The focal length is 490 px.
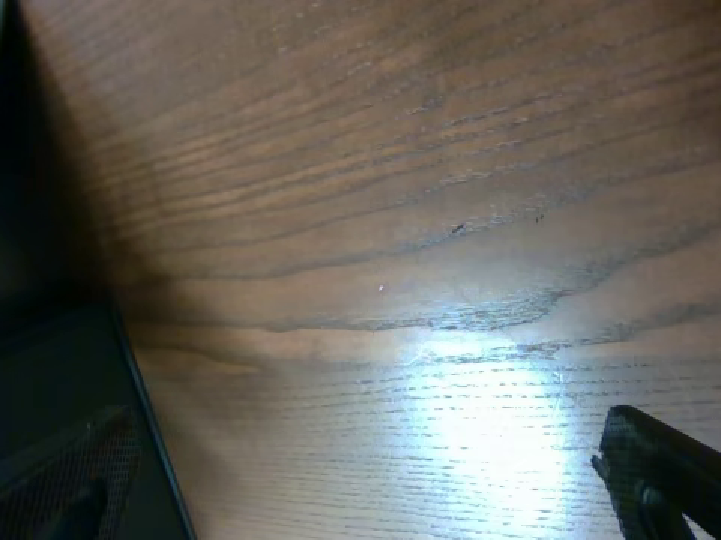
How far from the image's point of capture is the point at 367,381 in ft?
0.705

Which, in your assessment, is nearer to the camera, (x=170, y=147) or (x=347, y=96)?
(x=347, y=96)

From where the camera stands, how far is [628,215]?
153 mm

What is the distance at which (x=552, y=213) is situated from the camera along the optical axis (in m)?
0.163

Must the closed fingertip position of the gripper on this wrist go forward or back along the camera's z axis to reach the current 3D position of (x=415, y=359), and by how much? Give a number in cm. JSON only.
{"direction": "forward", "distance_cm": 10.7}

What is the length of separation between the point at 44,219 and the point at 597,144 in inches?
10.96

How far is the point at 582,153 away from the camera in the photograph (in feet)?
0.506

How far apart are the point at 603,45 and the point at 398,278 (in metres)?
0.104

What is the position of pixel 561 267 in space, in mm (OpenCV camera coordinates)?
(69, -1, 167)

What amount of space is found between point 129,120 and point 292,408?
15.8 centimetres

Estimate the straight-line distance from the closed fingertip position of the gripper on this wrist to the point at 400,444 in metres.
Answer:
0.131

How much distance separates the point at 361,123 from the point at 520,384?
0.116 m

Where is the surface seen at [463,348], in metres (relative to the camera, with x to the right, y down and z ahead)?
(0.040, 0.031, 0.191)

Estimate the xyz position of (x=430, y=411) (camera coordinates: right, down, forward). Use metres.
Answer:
(0.030, 0.060, 0.205)

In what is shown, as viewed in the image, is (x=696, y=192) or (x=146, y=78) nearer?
(x=696, y=192)

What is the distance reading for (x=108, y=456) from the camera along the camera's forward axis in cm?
8.7

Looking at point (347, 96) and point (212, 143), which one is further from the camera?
point (212, 143)

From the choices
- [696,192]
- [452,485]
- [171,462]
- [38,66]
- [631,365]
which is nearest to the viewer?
[696,192]

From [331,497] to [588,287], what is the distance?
0.535 feet

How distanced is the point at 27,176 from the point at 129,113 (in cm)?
8.9

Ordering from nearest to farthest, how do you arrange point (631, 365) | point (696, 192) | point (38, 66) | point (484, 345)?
point (696, 192) → point (631, 365) → point (484, 345) → point (38, 66)

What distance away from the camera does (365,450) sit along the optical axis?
0.743ft

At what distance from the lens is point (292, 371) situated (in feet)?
0.759

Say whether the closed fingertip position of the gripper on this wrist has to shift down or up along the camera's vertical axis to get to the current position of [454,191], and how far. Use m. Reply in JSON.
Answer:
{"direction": "up", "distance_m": 0.063}

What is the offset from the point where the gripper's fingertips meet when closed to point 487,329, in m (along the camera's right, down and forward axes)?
(0.047, -0.012, 0.089)

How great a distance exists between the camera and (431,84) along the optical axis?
16.8cm

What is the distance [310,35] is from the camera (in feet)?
0.593
